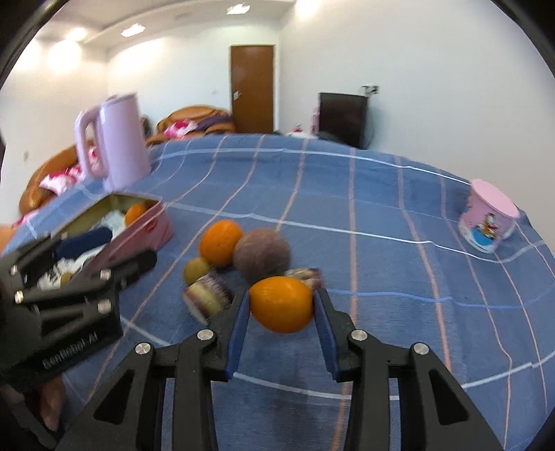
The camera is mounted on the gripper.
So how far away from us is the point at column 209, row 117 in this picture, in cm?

Roughly 297 centimetres.

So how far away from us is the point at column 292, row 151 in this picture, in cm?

Roughly 36 centimetres.

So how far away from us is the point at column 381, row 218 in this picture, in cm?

Roughly 27 centimetres.

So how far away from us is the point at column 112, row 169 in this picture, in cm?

Roughly 35 centimetres.

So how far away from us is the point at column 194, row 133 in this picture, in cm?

Roughly 279 centimetres.

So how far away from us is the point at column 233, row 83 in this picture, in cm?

Roughly 321 centimetres.

